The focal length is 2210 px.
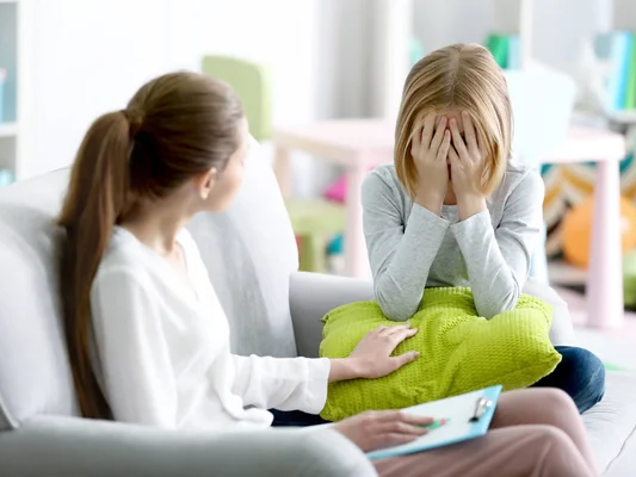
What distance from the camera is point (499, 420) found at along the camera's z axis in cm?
310

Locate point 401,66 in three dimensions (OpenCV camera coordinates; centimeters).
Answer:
(28, -58, 745)

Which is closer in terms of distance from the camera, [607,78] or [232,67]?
[232,67]

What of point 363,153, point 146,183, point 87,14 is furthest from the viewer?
point 87,14

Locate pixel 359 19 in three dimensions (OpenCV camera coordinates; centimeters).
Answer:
(15, -78, 784)

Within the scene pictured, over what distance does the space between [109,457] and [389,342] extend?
904mm

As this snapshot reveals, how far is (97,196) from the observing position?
2.83m

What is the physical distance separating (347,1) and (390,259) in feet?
13.9

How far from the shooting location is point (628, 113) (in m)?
7.47

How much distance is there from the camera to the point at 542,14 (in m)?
7.65

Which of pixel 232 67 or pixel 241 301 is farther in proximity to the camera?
pixel 232 67

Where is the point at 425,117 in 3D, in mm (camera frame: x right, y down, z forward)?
(171, -193, 3517)

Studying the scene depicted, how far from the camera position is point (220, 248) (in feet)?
12.4

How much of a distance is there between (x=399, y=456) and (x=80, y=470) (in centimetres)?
44

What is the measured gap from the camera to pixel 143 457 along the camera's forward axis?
2.65 m

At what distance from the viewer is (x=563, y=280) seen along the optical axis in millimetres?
7564

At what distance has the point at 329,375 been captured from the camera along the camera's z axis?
343 cm

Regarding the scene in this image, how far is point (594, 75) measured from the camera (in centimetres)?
751

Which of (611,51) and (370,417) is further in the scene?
(611,51)

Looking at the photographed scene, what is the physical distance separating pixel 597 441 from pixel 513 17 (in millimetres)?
4033

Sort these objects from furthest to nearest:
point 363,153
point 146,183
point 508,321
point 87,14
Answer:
point 87,14 > point 363,153 > point 508,321 > point 146,183

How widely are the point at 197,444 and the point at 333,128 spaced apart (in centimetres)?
385

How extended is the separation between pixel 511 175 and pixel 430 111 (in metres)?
0.29
